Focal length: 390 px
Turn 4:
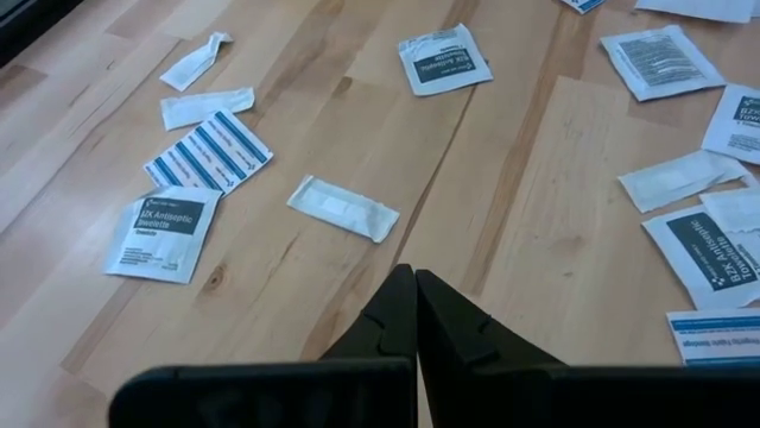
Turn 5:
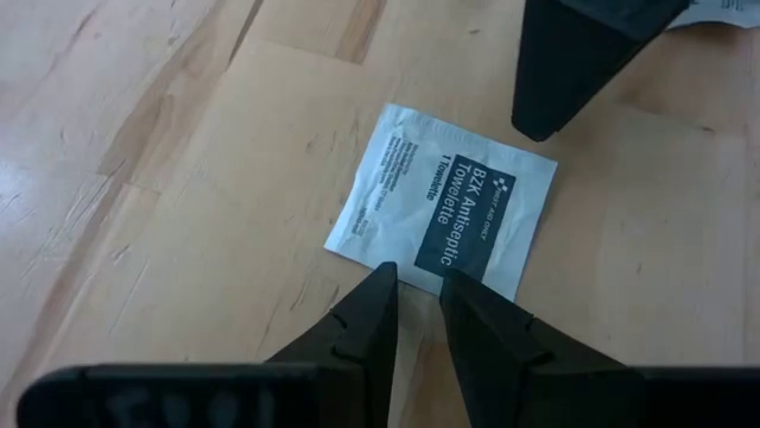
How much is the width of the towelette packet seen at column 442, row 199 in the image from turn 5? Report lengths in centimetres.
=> ~5.2 cm.
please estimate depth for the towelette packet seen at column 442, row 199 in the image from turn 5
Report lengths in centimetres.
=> ~10.7 cm.
